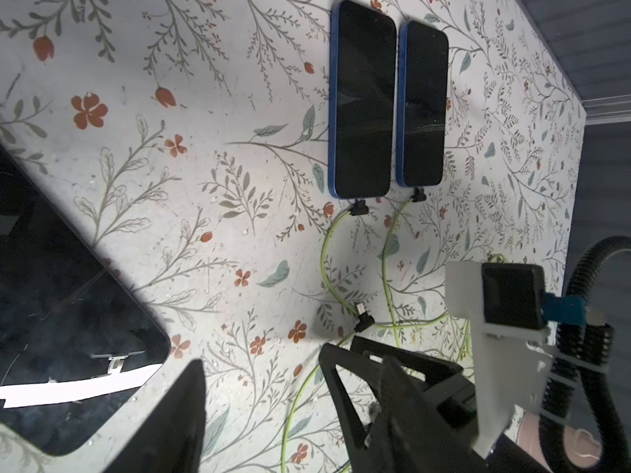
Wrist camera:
| the black phone seen at (363, 30) from gripper fingertips (mm) | 246 |
